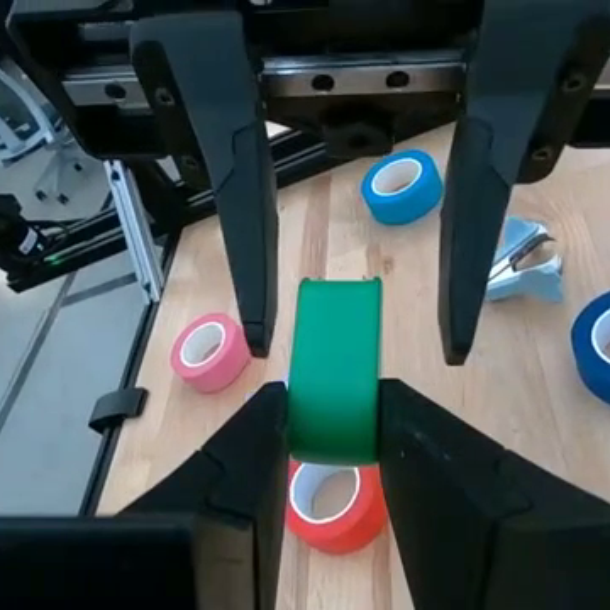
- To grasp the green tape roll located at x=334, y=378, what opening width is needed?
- Approximately 1.7 cm.
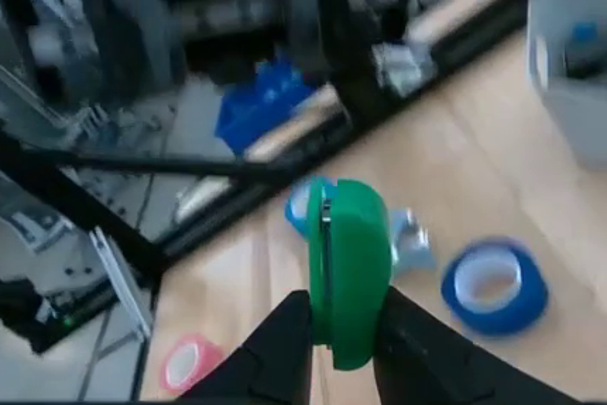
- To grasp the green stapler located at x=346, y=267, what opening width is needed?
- Approximately 1.6 cm.
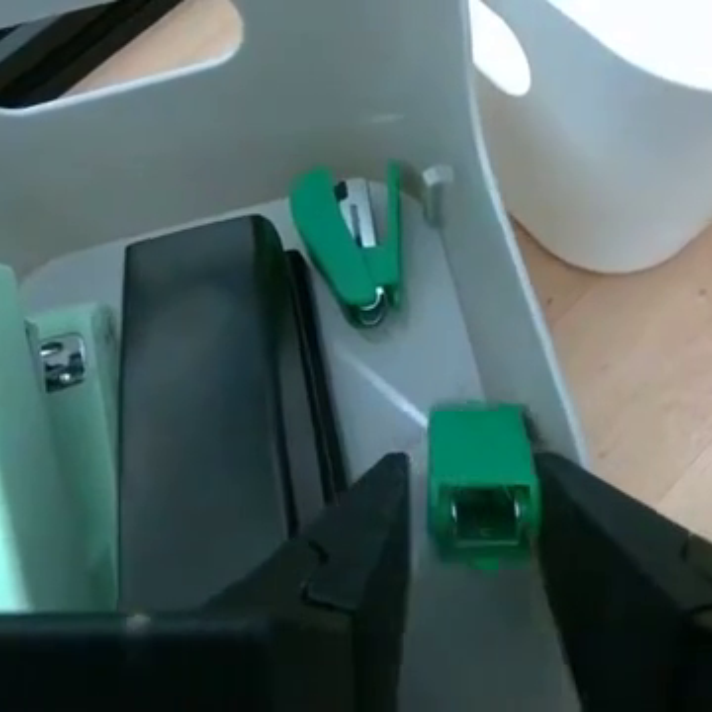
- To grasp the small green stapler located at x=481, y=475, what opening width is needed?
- Approximately 1.7 cm.
